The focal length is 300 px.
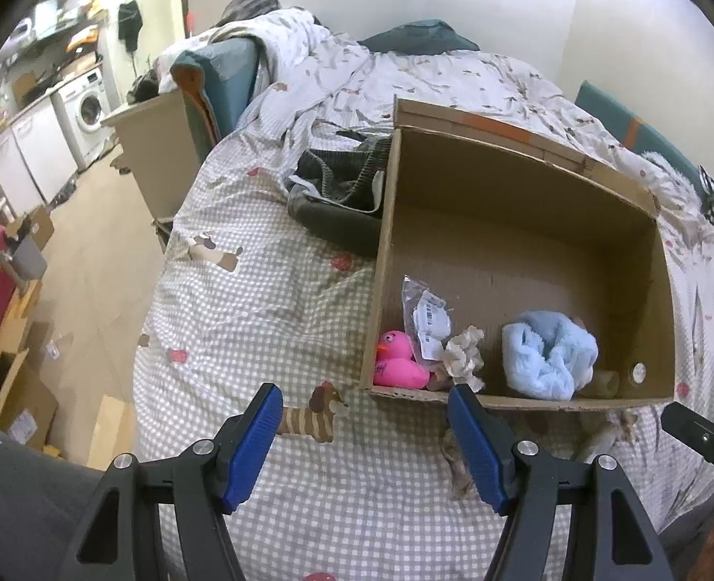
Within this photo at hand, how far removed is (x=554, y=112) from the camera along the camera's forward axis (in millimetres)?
833

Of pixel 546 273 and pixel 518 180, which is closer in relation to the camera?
pixel 518 180

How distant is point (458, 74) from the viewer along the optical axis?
89.1cm

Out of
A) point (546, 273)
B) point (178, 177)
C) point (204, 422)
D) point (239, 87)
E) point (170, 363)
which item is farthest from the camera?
point (178, 177)

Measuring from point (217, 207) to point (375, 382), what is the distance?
29.2 centimetres

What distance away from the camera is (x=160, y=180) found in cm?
71.2

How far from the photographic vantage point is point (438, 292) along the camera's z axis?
264 millimetres

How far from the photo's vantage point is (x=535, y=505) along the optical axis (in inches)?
1.83

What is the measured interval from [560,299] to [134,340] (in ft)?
3.53

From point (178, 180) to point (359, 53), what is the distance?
0.80 meters

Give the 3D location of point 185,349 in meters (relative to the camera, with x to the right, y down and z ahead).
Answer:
(-0.161, 0.053, 0.243)

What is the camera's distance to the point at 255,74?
19.97 inches

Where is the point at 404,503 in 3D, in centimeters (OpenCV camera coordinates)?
(3.2, 14.5, 16.5)

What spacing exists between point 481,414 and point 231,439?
0.263 feet

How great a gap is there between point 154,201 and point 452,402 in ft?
3.39

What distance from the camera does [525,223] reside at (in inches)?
10.65

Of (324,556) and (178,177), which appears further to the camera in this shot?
(178,177)

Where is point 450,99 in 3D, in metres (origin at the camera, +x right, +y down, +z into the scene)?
(0.278, -0.585, 0.744)

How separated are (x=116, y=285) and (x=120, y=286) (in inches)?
1.17

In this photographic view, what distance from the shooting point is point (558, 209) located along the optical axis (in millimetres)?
233

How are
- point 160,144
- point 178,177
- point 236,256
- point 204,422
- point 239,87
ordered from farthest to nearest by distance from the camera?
point 178,177, point 160,144, point 239,87, point 236,256, point 204,422

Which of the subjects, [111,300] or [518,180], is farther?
[111,300]

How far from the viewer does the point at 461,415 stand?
0.308 feet
